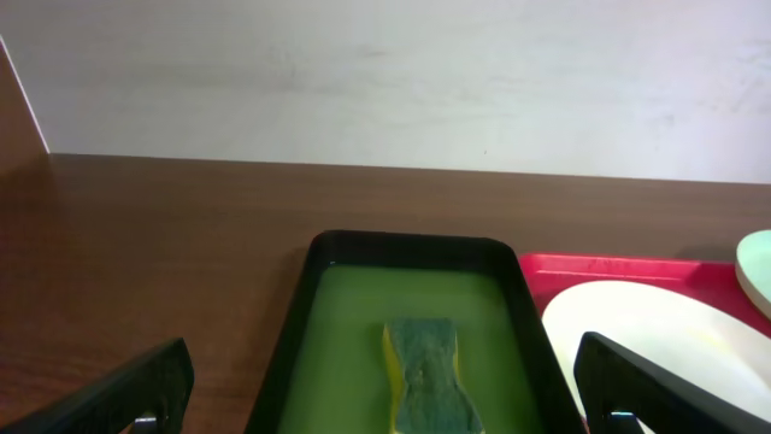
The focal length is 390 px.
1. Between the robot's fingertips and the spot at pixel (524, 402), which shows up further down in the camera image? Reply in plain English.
The spot at pixel (524, 402) is further down in the camera image.
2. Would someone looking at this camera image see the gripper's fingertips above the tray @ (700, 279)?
No.
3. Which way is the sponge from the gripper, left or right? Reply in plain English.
To center on the sponge, the arm must translate right.
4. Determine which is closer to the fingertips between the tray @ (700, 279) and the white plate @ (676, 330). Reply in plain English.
From the fingertips, the nearer of the tray @ (700, 279) and the white plate @ (676, 330) is the white plate.
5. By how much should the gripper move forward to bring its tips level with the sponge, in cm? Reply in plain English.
The approach-axis offset between the TCP and the sponge is 9.0 cm.
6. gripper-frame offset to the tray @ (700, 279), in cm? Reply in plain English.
The hand-frame displacement from the fingertips to the tray @ (700, 279) is 31.9 cm right, 15.6 cm down and 25.5 cm forward.
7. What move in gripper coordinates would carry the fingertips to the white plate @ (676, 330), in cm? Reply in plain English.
Using the gripper's own axes, the move from the fingertips to the white plate @ (676, 330) is 24.8 cm right, 16.0 cm down and 18.5 cm forward.
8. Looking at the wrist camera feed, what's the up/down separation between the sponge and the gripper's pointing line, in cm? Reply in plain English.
In the wrist view, the vertical jog that puts the tool tip in line with the sponge is 13.4 cm down.
